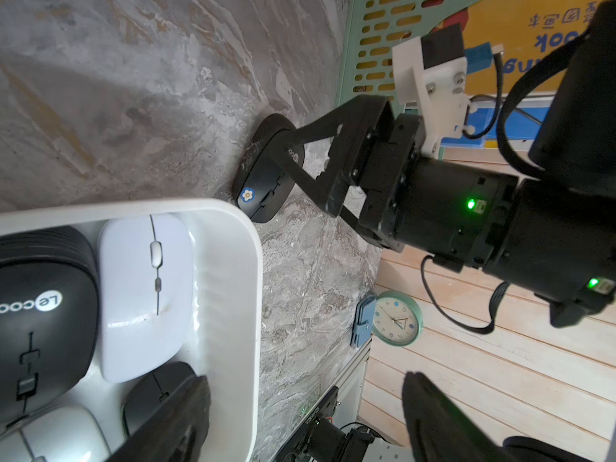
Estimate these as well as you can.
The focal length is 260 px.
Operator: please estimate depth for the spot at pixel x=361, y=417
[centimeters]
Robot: 82.0
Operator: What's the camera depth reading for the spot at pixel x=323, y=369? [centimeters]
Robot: 49.4
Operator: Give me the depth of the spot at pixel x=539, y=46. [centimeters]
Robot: 24.0
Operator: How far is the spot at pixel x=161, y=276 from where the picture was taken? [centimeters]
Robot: 16.6
